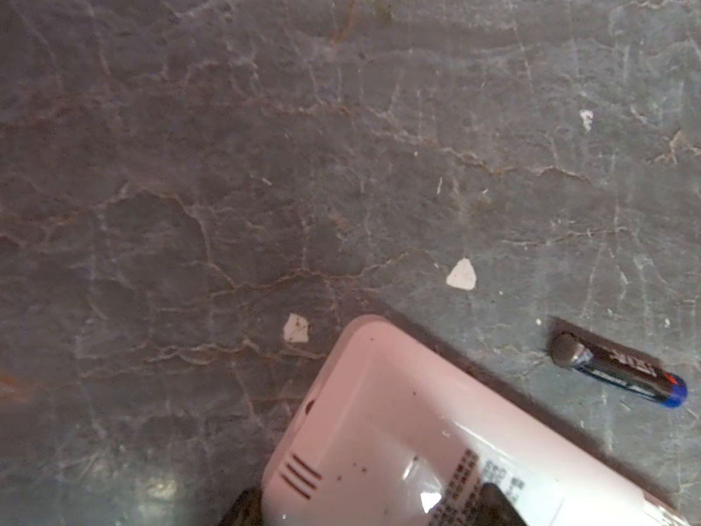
<question>Estimate the distance from the camera to the spot at (224,170).</question>
<answer>Looking through the camera, the spot at (224,170) is about 0.101 m away.</answer>
<question>Estimate the distance from the camera to the spot at (558,521).</question>
<answer>Looking through the camera, the spot at (558,521) is about 0.096 m away.</answer>
<question>Estimate the distance from the camera to the spot at (660,428).</question>
<answer>Looking through the camera, the spot at (660,428) is about 0.122 m away.</answer>
<question>Estimate the distance from the camera to the spot at (81,237).</question>
<answer>Looking through the camera, the spot at (81,237) is about 0.096 m away.</answer>
<question>Estimate the distance from the camera to the spot at (455,346).</question>
<answer>Looking through the camera, the spot at (455,346) is about 0.111 m away.</answer>
<question>Estimate the distance from the camera to the spot at (125,278).</question>
<answer>Looking through the camera, the spot at (125,278) is about 0.097 m away.</answer>
<question>Can you measure the spot at (166,40) to the spot at (660,428)?</question>
<answer>The distance of the spot at (166,40) from the spot at (660,428) is about 0.178 m.</answer>
<question>How far back from the lens is the spot at (166,40)?</question>
<answer>The camera sees the spot at (166,40) at a depth of 0.100 m.</answer>
